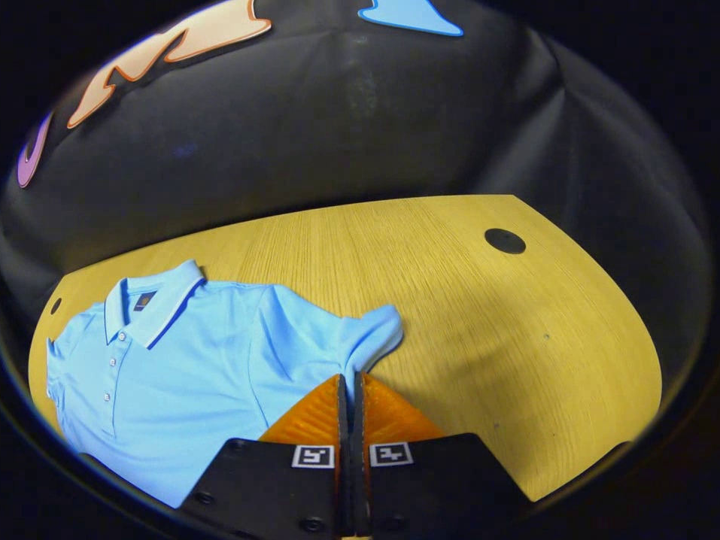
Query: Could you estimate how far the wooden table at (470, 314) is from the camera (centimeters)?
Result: approx. 17.9 cm
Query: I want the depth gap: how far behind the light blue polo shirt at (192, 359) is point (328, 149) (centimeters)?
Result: approx. 12.7 cm
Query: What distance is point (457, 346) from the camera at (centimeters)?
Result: approx. 15.9 cm
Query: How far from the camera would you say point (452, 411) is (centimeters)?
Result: approx. 12.1 cm
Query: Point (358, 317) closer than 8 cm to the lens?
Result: no
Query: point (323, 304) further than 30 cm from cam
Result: no
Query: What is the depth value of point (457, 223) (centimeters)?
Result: approx. 28.2 cm
